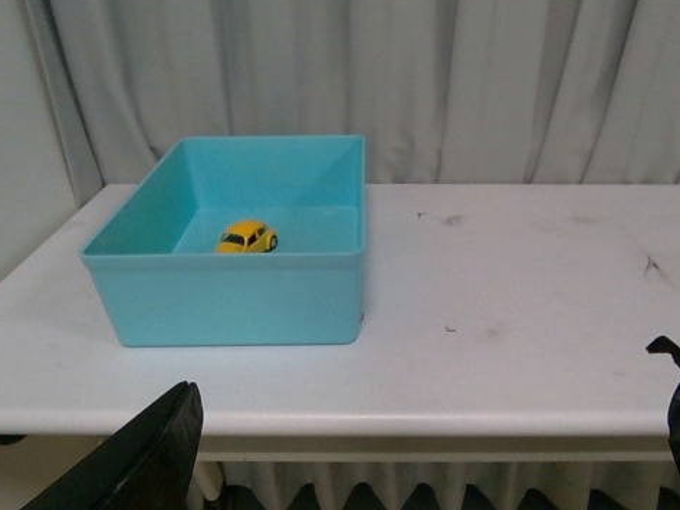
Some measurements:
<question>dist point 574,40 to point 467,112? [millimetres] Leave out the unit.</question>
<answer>147</answer>
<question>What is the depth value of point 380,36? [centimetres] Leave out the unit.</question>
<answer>68.2</answer>
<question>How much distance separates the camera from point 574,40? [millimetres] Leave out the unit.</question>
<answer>665</answer>
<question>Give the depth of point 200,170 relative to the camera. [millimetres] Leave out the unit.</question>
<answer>754</answer>
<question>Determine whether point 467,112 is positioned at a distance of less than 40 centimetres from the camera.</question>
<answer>Nope</answer>
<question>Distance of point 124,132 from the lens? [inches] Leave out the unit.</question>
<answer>29.7</answer>
